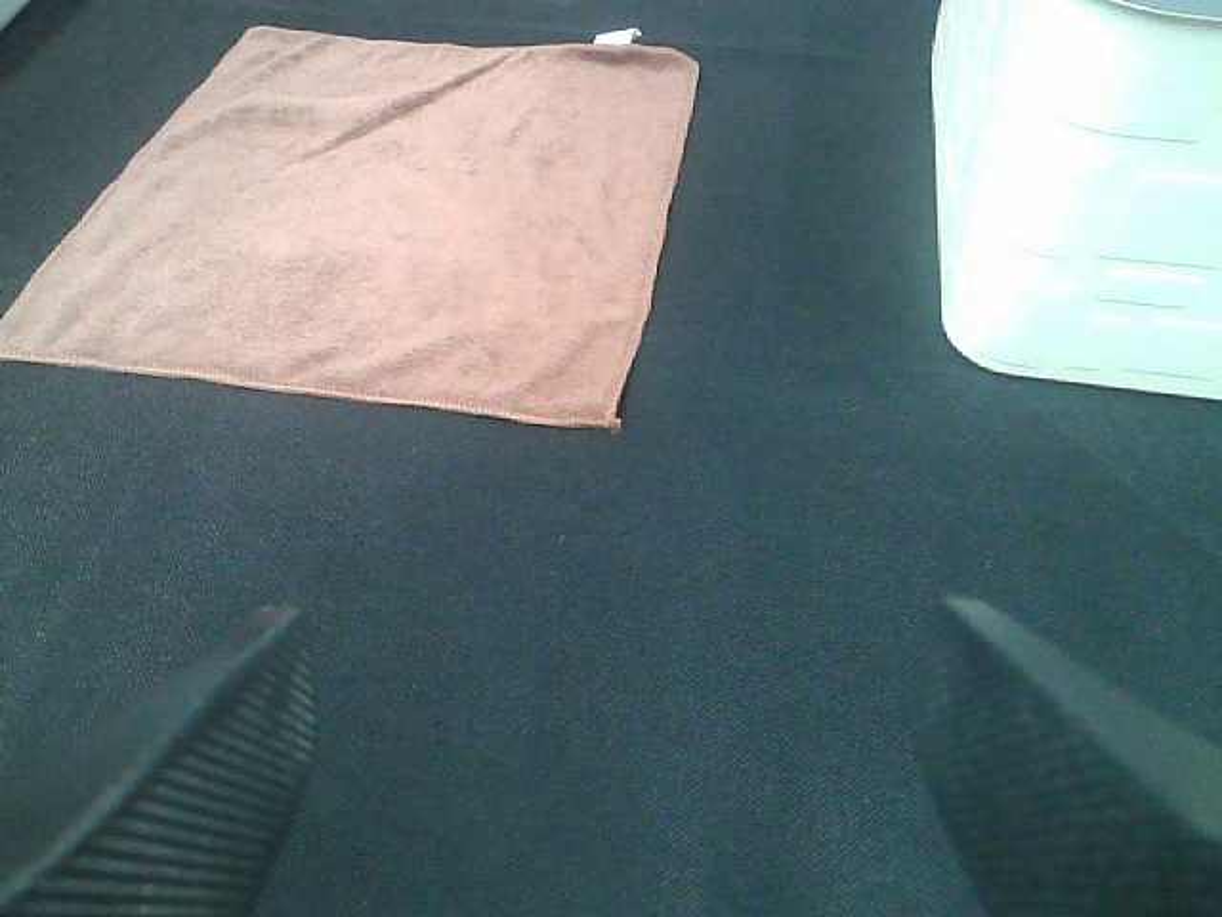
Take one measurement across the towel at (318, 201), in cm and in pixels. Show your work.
Physical size ~ 32.5 cm
Edge pixels: (120, 177), (662, 243)
Size in pixels = sqrt((662 - 120)**2 + (243 - 177)**2) = 546 px
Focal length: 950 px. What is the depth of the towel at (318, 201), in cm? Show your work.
Depth = focal length * physical size / size in pixels = 950 * 32.5 / 546 = 56.5 cm
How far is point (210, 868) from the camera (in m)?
0.093
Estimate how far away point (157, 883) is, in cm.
8.2
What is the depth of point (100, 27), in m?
0.682
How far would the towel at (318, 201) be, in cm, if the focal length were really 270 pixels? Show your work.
Depth = focal length * physical size / size in pixels = 270 * 32.5 / 546 = 16.1 cm
